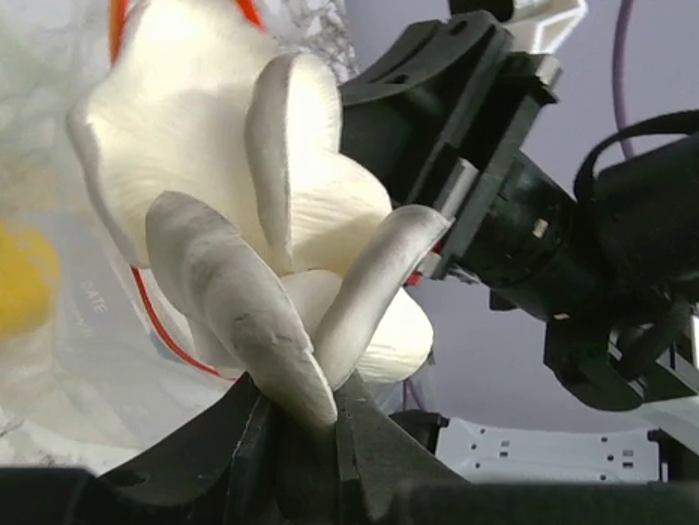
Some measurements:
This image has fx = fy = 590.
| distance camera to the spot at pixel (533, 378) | 87.4 cm |
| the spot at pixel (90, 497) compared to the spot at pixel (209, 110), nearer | The spot at pixel (90, 497) |
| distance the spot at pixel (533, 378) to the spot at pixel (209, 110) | 81.1 cm |
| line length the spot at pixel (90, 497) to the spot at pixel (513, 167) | 21.7 cm |
